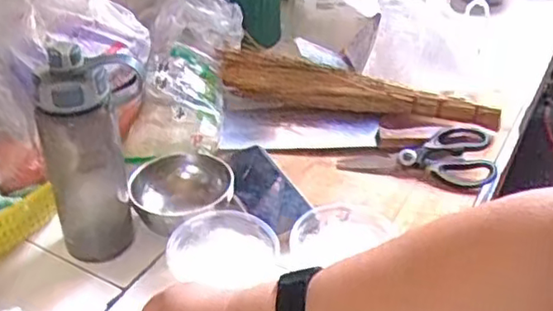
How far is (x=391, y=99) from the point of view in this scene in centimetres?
94.5

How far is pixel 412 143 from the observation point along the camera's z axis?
89.4 centimetres

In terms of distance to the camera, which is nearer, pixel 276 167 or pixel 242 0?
pixel 276 167

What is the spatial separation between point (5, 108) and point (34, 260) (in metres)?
0.180

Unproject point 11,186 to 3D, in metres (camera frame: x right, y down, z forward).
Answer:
(-0.311, 0.036, 0.745)

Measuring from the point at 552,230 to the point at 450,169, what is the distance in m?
0.555

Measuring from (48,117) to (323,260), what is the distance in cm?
33.8

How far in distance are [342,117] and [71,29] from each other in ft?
1.349

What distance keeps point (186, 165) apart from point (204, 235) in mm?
116

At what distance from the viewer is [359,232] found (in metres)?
0.731

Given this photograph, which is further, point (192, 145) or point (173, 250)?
point (192, 145)

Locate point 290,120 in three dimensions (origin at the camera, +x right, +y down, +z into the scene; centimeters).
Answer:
(2.2, -5.4, 98.1)

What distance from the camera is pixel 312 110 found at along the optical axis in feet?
3.175

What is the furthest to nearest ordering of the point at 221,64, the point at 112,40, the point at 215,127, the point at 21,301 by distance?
the point at 221,64 → the point at 215,127 → the point at 112,40 → the point at 21,301

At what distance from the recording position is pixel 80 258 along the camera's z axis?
2.404 feet

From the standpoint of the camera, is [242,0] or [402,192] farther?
[242,0]

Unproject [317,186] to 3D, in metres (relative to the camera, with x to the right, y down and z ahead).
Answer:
(0.053, 0.041, 0.842)

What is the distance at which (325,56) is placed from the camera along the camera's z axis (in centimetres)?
101.3

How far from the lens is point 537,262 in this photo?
0.306 m

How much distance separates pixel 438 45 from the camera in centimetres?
104.8

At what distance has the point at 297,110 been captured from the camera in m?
0.969

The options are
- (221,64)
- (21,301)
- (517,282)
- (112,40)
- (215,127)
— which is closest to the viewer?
(517,282)

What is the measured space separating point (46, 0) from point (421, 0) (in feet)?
1.873
